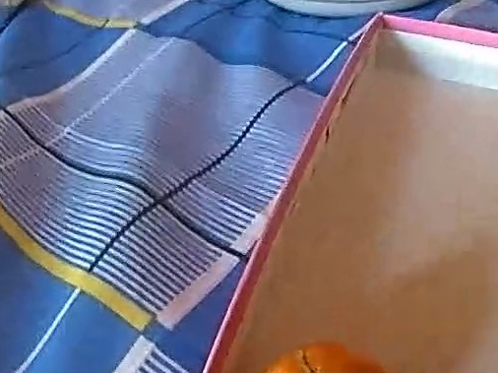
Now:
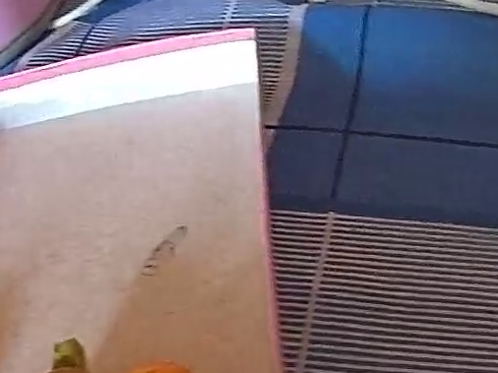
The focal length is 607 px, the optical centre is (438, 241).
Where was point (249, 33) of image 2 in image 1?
out of view
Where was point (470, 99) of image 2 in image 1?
out of view
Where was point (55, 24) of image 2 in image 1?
out of view
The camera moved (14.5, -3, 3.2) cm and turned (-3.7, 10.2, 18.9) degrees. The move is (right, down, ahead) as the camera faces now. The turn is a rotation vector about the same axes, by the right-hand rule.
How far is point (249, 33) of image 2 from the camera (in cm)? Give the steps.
Match in image 1: out of view, so can't triangulate
Depth by eye ≈ 26.6 cm
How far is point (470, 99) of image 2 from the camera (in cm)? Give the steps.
Match in image 1: out of view, so can't triangulate
Depth by eye ≈ 29.3 cm
